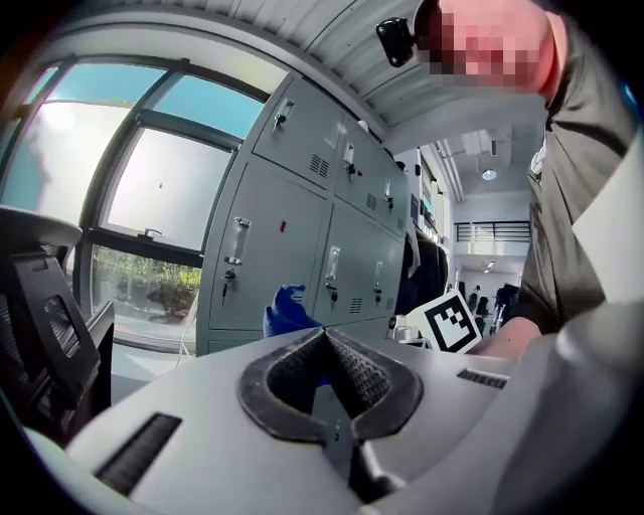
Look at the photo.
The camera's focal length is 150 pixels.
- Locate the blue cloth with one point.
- (x=286, y=308)
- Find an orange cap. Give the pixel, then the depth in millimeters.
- I can't tell, because I don't see any orange cap.
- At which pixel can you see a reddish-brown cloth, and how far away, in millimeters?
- I can't tell, because I don't see any reddish-brown cloth.
